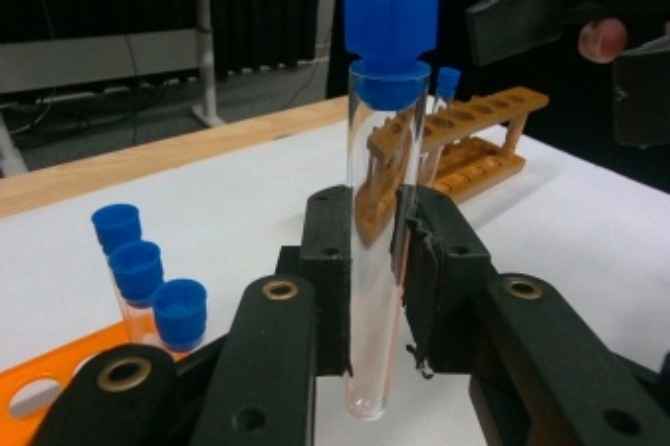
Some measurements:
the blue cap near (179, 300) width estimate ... 1.4 centimetres
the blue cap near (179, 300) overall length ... 2.2 centimetres
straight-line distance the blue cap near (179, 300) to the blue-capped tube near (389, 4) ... 10.8 centimetres
